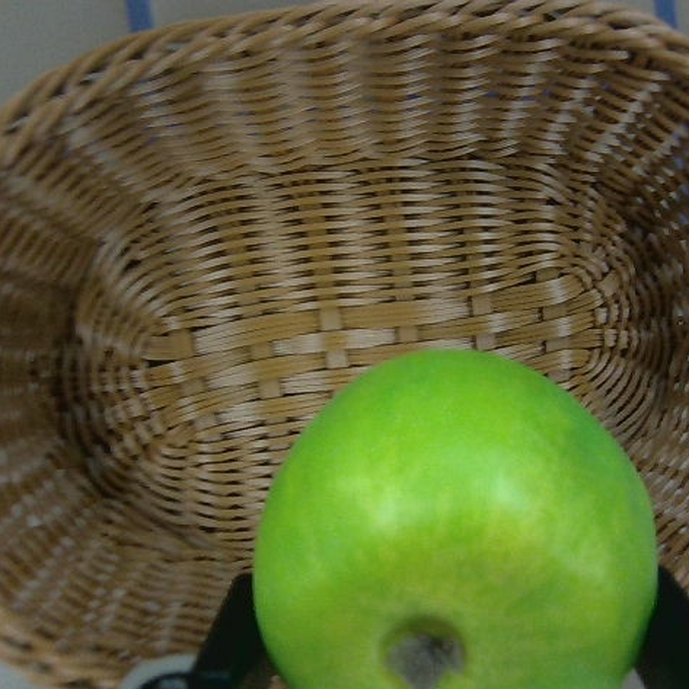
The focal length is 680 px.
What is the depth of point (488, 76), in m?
0.264
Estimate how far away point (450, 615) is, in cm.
12.4
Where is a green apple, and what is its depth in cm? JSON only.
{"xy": [452, 532], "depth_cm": 12.0}
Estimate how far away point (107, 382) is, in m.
0.279
